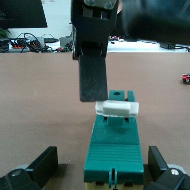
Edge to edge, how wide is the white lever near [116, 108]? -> 14 mm
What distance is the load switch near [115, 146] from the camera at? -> 128 mm
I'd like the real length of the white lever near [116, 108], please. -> 37 mm
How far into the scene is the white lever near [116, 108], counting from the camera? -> 127 mm
